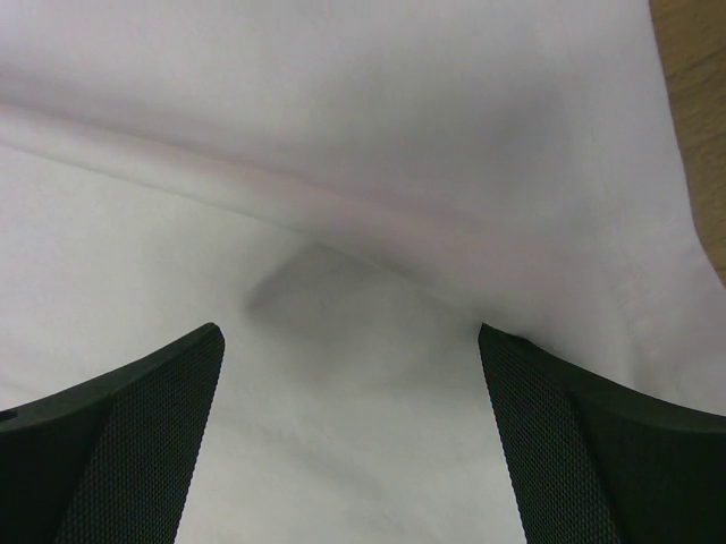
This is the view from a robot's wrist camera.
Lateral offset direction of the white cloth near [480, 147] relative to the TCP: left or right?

For the white cloth, it's right.

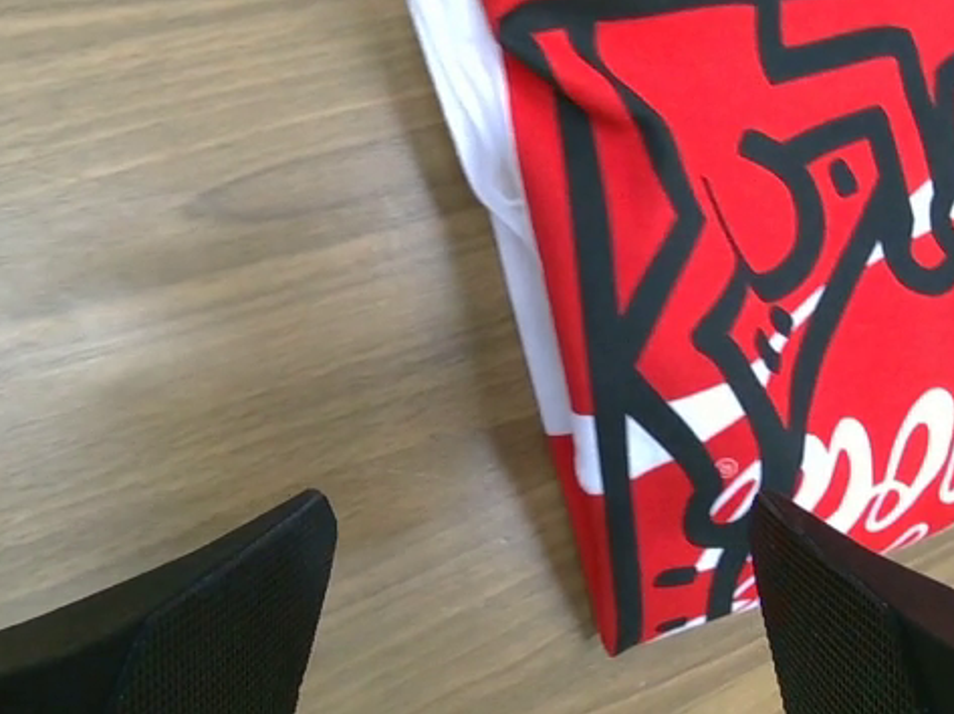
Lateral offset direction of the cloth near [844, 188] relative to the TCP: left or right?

For the cloth near [844, 188], it's right.

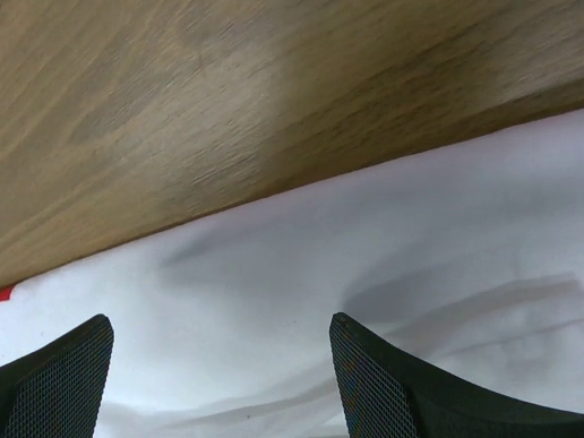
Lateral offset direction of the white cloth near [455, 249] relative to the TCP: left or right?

For the white cloth, it's right.

